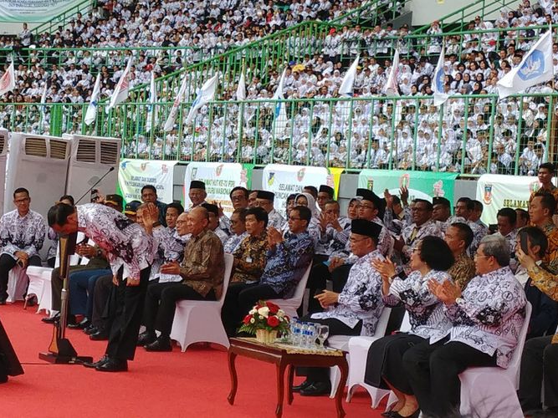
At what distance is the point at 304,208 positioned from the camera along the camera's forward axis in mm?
10442

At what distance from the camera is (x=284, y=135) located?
18.8 meters

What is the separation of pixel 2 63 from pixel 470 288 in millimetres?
27743

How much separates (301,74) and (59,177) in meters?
7.68

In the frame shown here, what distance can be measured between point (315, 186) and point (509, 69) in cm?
374

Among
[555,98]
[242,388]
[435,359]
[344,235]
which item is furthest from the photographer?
[555,98]

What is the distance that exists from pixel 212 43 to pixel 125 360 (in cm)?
1945

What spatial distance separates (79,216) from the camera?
8543 millimetres

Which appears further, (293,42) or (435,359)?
(293,42)

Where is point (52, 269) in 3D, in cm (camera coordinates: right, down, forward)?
(-272, 73, 1251)

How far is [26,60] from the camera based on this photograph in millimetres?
32436

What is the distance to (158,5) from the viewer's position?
106ft

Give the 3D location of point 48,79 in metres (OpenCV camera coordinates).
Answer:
(-6.59, -3.70, 29.90)

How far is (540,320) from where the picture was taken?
8629 mm

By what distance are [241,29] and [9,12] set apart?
1161 cm

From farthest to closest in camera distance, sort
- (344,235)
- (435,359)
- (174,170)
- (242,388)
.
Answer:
1. (174,170)
2. (344,235)
3. (242,388)
4. (435,359)

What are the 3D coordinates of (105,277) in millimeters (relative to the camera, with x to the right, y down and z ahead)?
(-1816, 724, 10955)

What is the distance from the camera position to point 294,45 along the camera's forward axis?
23740 mm

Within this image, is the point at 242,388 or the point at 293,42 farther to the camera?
the point at 293,42

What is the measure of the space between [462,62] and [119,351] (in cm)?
1259

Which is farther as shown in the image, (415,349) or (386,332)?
(386,332)

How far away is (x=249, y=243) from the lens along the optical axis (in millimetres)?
10833

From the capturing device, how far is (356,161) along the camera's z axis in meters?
17.4
